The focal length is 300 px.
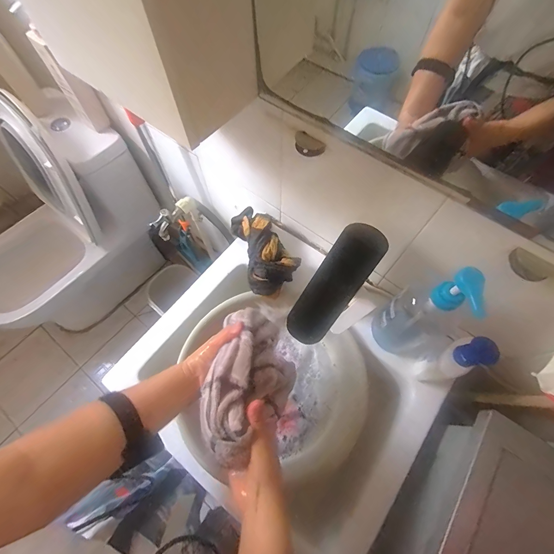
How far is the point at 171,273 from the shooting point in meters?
1.329

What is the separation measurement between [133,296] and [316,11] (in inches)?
77.02

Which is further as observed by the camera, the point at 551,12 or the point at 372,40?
the point at 372,40

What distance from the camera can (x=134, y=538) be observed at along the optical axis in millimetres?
330

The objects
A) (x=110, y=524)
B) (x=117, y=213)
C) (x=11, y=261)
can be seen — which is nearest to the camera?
(x=110, y=524)

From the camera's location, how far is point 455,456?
1.510ft

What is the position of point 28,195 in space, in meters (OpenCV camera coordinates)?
(-1.134, -0.369, 1.351)

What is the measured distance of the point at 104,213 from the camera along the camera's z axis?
3.194 feet

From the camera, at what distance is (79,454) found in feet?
0.978

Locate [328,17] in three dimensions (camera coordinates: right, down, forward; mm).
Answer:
(309, -1544, 1765)

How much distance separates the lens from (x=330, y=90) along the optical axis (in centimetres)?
192.1

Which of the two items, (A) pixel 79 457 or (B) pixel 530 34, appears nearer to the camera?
(A) pixel 79 457

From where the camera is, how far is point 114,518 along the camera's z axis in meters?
0.358

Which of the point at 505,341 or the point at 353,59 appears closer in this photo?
the point at 505,341

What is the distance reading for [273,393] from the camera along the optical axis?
1.364 ft

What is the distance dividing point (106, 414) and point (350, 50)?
224.0cm

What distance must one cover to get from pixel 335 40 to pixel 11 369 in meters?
2.462

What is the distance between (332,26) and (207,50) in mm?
1782

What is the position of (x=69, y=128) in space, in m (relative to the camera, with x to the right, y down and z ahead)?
(-0.609, -0.437, 0.872)

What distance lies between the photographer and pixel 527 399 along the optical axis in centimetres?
48.3

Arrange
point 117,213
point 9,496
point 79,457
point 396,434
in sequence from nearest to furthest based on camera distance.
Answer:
point 9,496 → point 79,457 → point 396,434 → point 117,213

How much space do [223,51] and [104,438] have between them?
1.949 feet

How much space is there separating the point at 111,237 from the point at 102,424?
88.3 cm
